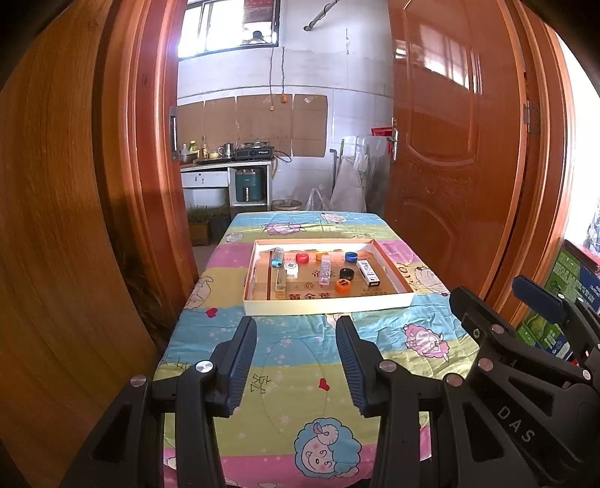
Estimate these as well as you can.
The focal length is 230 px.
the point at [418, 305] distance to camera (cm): 39.5
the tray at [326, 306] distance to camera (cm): 37.2
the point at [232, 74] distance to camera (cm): 166.1
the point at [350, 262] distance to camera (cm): 51.8
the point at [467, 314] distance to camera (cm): 9.9
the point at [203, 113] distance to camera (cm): 184.1
